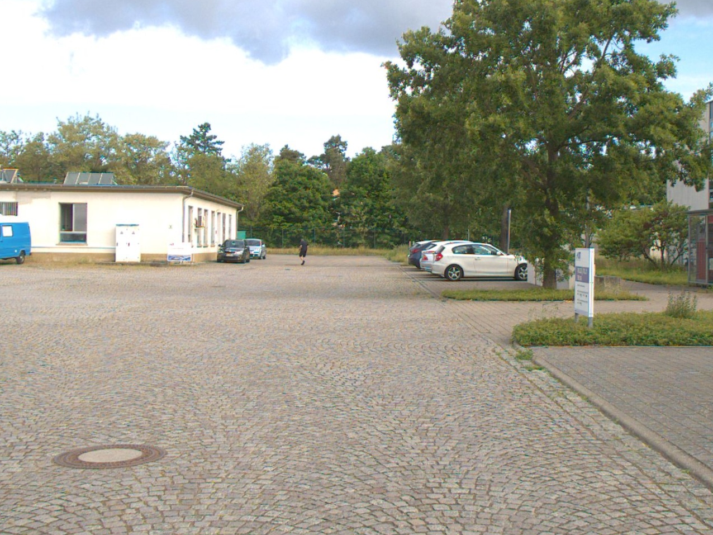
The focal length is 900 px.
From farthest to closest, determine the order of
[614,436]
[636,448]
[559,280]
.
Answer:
[559,280] > [614,436] > [636,448]

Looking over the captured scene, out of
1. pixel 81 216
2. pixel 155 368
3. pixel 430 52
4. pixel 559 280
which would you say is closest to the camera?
pixel 155 368

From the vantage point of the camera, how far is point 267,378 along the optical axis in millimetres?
10205

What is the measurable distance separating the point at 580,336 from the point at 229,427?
281 inches

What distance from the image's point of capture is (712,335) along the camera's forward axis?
1310 centimetres

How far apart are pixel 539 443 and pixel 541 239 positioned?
1730 centimetres

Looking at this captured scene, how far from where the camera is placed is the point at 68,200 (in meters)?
51.8

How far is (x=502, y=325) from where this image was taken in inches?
627

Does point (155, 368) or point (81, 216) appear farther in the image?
point (81, 216)

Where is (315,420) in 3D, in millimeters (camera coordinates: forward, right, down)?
(7839, -345, 1259)

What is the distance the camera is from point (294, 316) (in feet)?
58.8

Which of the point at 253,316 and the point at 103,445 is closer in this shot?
the point at 103,445

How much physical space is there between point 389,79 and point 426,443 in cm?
1811

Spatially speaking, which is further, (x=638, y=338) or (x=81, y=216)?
(x=81, y=216)

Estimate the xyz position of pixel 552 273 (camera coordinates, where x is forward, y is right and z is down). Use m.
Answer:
(24.18, 5.29, 0.16)

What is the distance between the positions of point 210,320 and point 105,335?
8.80 feet

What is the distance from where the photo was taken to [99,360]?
460 inches

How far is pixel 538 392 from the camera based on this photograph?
9.10 meters

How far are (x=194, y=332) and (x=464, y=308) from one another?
7216mm

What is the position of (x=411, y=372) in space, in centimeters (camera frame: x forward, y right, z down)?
(1049, 64, 116)

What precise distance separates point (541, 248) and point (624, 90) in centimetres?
472

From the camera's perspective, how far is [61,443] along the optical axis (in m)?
7.07

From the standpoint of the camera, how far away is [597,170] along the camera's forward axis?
22.7 metres
